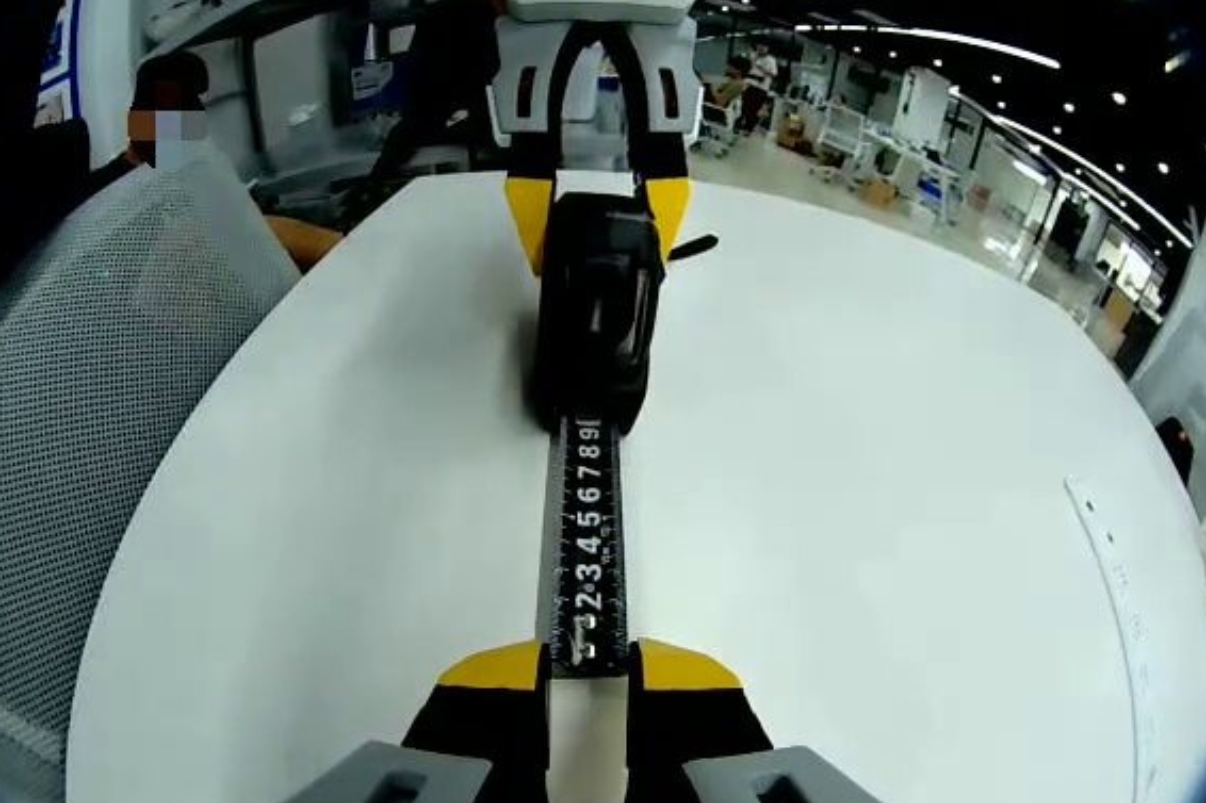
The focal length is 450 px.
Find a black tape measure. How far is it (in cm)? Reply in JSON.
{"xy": [589, 635], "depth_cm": 12.4}
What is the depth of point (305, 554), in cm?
14.1
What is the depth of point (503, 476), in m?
0.175
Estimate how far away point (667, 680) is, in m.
0.082
